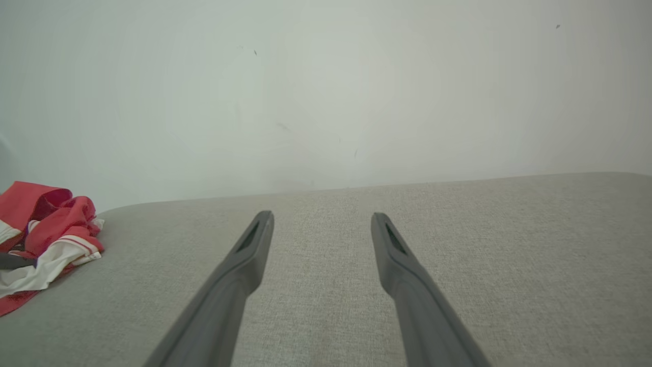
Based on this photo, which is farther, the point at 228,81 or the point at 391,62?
the point at 228,81

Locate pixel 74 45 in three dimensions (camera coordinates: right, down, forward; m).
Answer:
(-0.593, -0.330, 0.567)

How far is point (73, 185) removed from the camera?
0.80 meters

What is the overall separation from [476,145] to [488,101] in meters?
0.09

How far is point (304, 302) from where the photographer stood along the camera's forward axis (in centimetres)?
20.3

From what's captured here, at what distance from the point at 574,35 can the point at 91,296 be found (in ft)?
2.48

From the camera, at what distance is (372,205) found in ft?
1.08

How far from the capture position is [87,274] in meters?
0.29

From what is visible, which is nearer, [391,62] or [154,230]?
[154,230]

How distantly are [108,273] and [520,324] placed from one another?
1.308 feet

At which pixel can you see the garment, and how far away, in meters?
(51, 224), 0.330 meters

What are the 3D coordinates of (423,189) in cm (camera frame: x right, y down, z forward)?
(14.1, 0.9, 35.3)

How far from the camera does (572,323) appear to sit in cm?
15.5

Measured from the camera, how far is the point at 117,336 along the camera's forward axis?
0.665 ft

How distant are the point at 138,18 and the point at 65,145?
498 mm

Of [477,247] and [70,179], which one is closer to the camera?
[477,247]

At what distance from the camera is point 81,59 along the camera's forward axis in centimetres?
58.1

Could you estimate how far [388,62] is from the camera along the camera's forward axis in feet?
1.52
